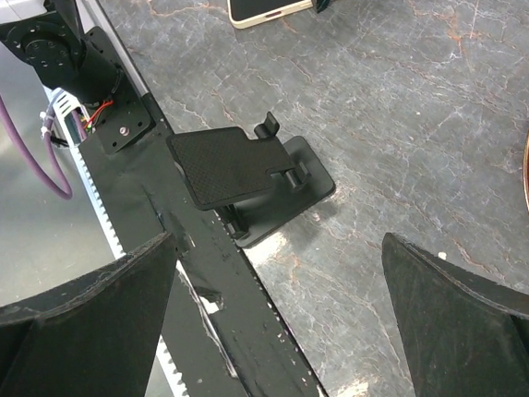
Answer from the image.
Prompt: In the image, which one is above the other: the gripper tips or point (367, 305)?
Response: the gripper tips

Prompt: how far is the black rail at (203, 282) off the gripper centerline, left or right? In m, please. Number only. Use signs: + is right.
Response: -0.08

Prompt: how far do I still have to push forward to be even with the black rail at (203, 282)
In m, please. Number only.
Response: 0.09

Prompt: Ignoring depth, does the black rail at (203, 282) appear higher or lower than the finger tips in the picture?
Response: lower

